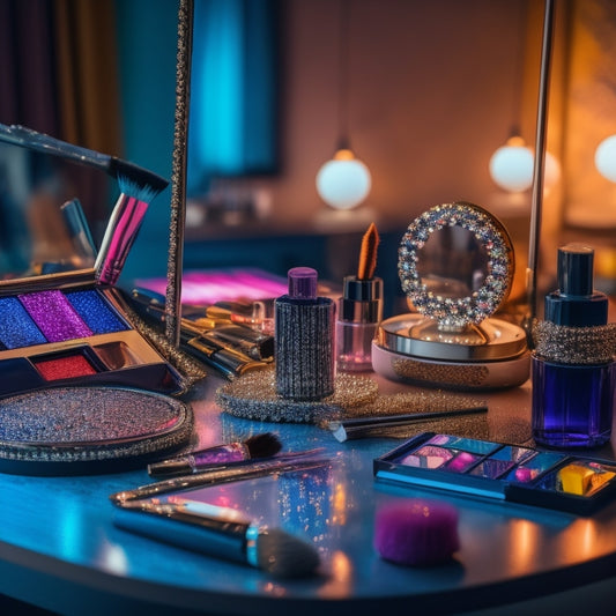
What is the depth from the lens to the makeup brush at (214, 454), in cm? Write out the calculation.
Opposite edges: (150, 476), (280, 441)
Actual size across the line of sight ≈ 9.5 cm
Size in pixels = √((280 − 150)² + (476 − 441)²) = 135 px
Focal length ≈ 1020 px
Depth = focal length × actual size / size in pixels = 1020 × 9.5 / 135 = 71.8 cm
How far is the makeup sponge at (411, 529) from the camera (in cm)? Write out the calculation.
Opposite edges: (373, 535), (459, 535)
Actual size across the line of sight ≈ 4.7 cm
Size in pixels = 459 − 373 = 86 px
Depth = focal length × actual size / size in pixels = 1020 × 4.7 / 86 = 55.7 cm
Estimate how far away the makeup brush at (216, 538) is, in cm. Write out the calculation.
Opposite edges: (119, 503), (320, 565)
Actual size across the line of sight ≈ 11.7 cm
Size in pixels = √((320 − 119)² + (565 − 503)²) = 210 px
Depth = focal length × actual size / size in pixels = 1020 × 11.7 / 210 = 56.8 cm
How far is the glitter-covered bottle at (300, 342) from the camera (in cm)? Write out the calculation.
Opposite edges: (304, 266), (303, 402)
Actual size across the line of sight ≈ 11.0 cm
Size in pixels = √((304 − 303)² + (402 − 266)²) = 136 px
Depth = focal length × actual size / size in pixels = 1020 × 11.0 / 136 = 82.5 cm
